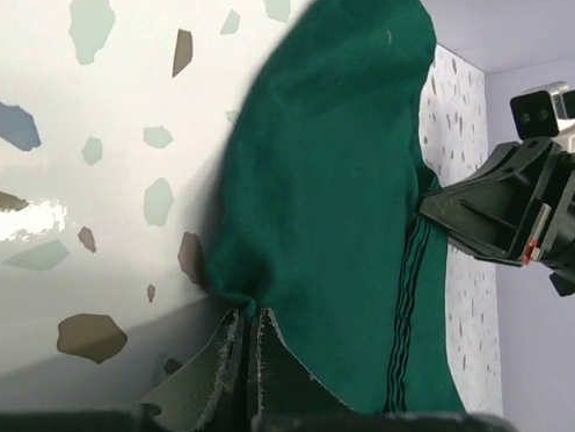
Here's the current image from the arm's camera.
**Question:** Camera-to-point at <311, 8> range? No need to be exact. Say it as you would aloud.
**Answer:** twenty-two centimetres

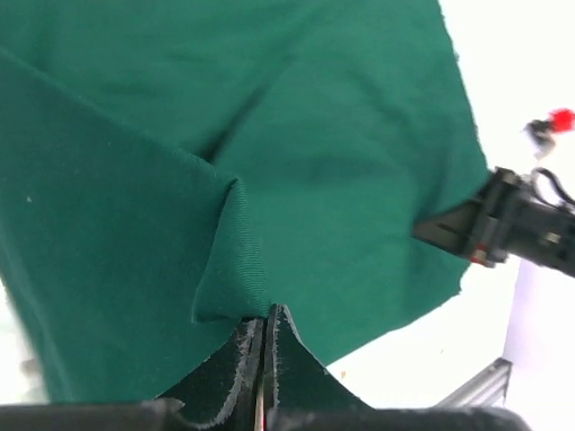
**Question:** Camera-to-point at <145, 16> range? No need to be exact. Say it as you would aloud.
**Answer:** twenty-seven centimetres

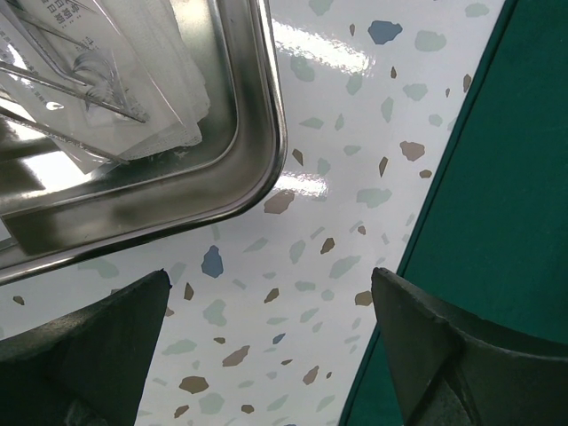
**Question:** Camera-to-point at <377, 41> range? No need to be exact. Say it as you would aloud.
**Answer:** eighteen centimetres

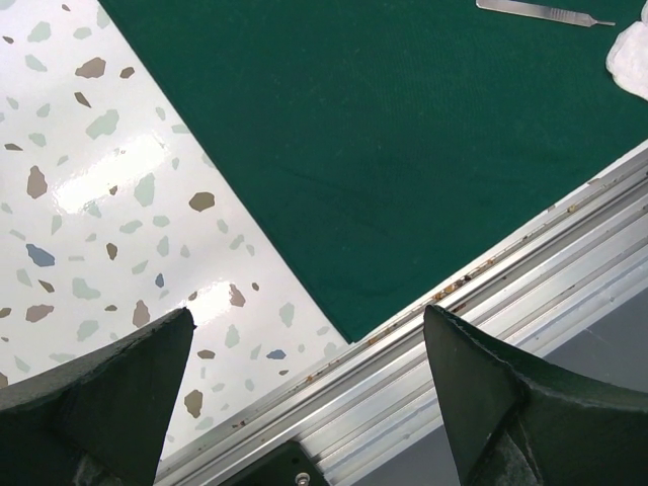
**Question:** Camera-to-point at <544, 467> range? No need to be exact. Say it as you would aloud.
**Answer:** seven centimetres

